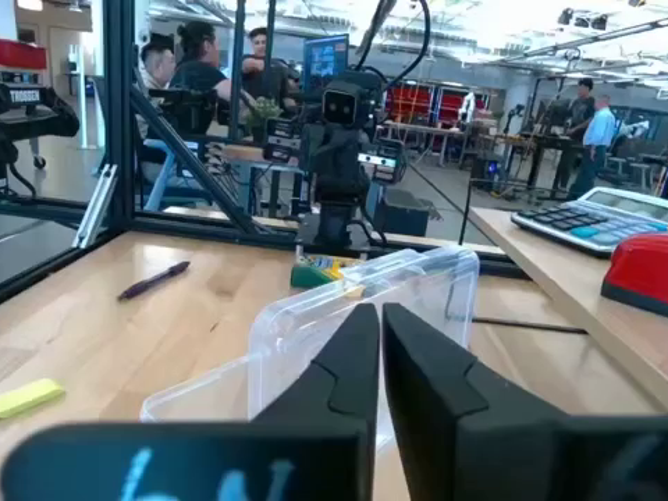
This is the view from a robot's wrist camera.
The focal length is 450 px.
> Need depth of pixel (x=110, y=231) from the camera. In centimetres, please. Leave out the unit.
74.8
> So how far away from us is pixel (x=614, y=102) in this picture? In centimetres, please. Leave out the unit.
440.8
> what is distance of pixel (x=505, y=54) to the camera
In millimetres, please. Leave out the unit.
4440
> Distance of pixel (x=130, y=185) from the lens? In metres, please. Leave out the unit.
0.765
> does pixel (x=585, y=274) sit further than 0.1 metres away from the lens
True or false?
true
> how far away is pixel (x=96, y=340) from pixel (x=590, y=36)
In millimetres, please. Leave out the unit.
5271
